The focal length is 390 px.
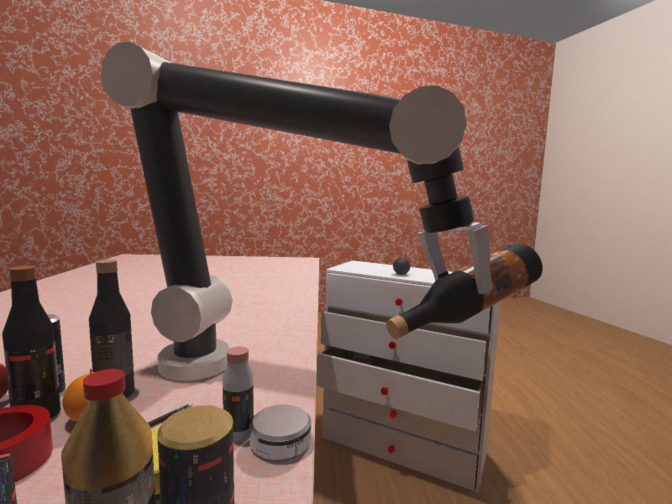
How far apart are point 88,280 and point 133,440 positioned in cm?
135.8

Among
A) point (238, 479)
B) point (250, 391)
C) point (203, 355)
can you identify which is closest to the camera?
point (238, 479)

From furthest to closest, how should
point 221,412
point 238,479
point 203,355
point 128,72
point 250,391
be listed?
point 203,355
point 128,72
point 250,391
point 238,479
point 221,412

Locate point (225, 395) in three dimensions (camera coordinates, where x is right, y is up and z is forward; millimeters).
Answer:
(-154, -199, 537)

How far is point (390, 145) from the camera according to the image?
58.5cm

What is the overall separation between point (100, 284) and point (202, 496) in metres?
0.392

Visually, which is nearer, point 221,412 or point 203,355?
point 221,412

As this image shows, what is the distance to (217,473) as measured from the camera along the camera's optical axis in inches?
15.18

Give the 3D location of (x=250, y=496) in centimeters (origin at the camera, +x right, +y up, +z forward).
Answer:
(-9.9, -28.3, 44.8)

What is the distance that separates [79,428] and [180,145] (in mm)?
528

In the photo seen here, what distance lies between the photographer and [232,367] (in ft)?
1.752

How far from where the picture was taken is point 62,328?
962 millimetres

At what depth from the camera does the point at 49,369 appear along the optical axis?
57.9cm

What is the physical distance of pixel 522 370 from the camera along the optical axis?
2330 mm

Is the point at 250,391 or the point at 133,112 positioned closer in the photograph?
the point at 250,391

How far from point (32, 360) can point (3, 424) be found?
85 mm

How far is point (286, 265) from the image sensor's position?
1.860m

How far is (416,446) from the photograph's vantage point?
143.9cm

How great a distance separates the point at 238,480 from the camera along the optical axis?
47.1 centimetres

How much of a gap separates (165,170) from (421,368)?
1.223 m

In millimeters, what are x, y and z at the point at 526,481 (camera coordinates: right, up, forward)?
(700, -845, 1422)

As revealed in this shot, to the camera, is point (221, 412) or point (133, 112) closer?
point (221, 412)

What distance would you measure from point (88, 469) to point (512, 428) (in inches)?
73.27
